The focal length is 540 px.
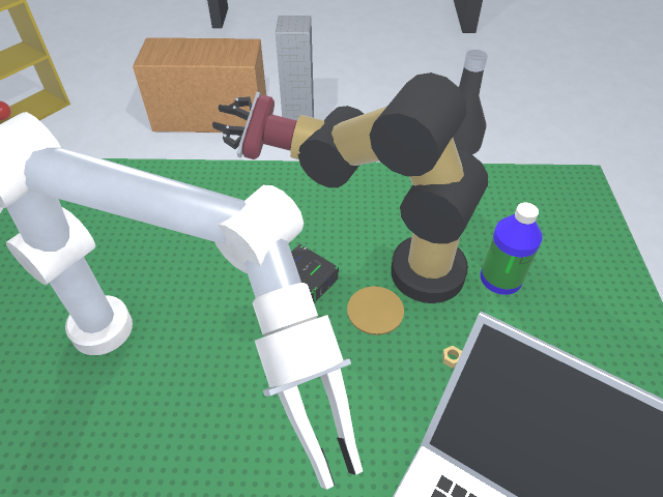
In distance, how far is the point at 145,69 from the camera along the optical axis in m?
2.039

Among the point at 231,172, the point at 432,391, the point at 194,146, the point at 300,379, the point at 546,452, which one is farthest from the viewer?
the point at 194,146

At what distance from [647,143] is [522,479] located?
2.030 meters

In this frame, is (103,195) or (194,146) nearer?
(103,195)

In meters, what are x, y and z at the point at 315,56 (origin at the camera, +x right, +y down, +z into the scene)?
(-0.078, -0.937, 2.647)

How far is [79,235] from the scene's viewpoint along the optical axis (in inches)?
25.92

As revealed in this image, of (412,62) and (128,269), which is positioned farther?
(412,62)

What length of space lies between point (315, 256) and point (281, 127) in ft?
0.688

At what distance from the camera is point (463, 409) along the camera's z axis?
2.124ft

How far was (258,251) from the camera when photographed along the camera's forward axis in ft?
1.778

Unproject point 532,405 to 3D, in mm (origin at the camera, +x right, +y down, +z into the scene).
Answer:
(223, 174, 602)

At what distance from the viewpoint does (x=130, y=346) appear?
0.802 meters

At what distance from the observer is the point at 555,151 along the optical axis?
218.1 centimetres

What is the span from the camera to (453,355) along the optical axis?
2.598ft

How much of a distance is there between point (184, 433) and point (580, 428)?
1.584 ft

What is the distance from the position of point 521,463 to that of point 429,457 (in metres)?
0.112

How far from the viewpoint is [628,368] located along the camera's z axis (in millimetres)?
779
